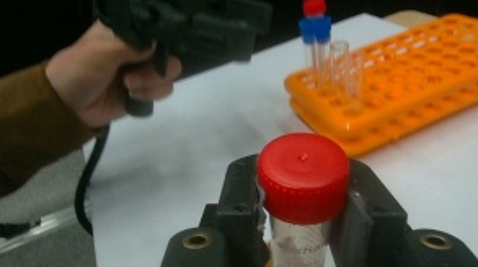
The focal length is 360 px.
To sit at the horizontal centre of the frame, the orange rack near <452, 62> should move left.
Since the orange rack near <452, 62> won't move, the red cap near <302, 165> must go to the right in the image to meet it.
In image terms, the vertical direction the orange rack near <452, 62> must move to reach the red cap near <302, 165> is down.
